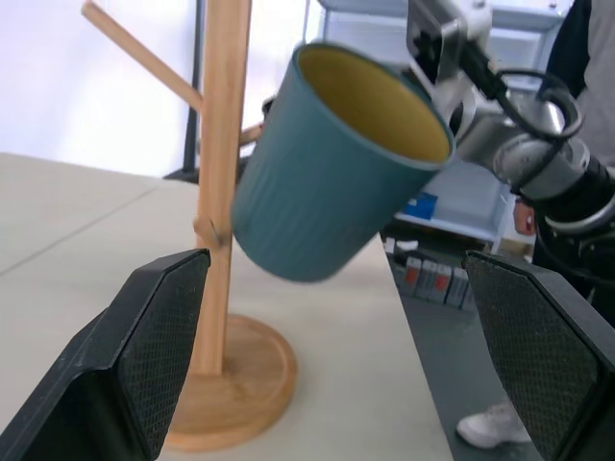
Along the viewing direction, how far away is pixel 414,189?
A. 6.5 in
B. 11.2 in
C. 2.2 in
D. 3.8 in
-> A.
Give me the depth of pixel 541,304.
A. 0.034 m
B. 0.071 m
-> B.
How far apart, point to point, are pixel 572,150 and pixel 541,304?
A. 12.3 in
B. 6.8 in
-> A.
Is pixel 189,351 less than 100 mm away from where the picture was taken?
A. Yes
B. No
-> A.
